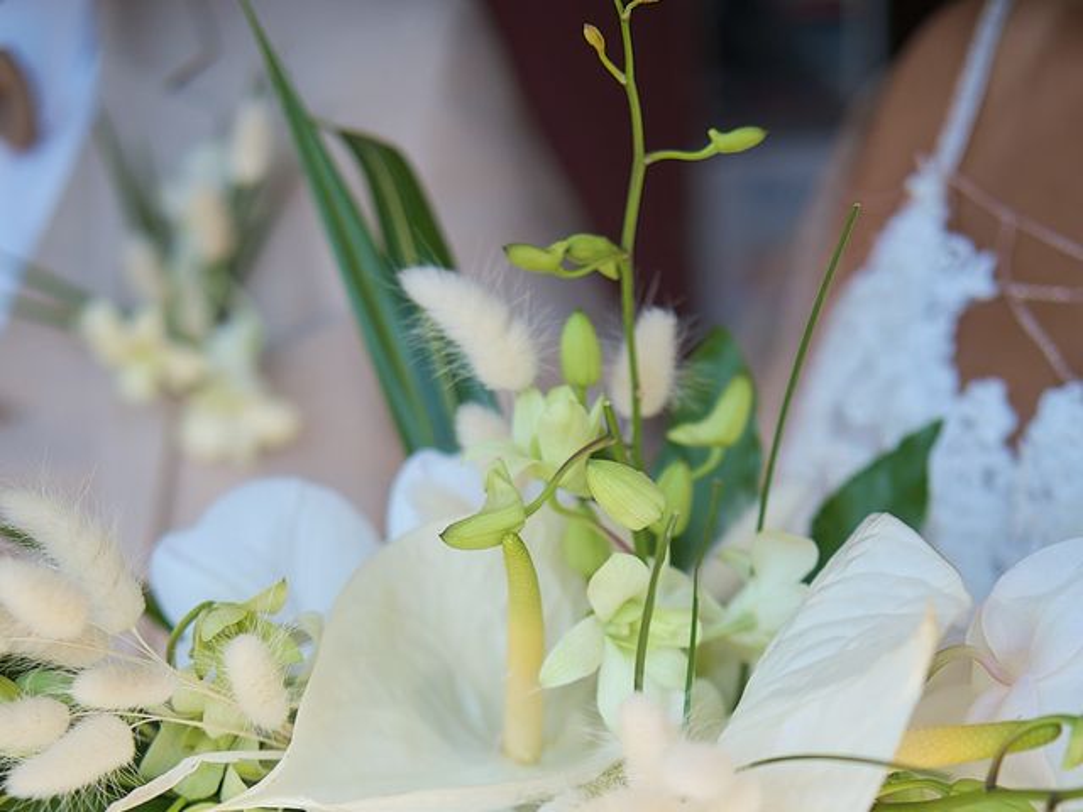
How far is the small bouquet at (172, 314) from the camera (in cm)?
84.2
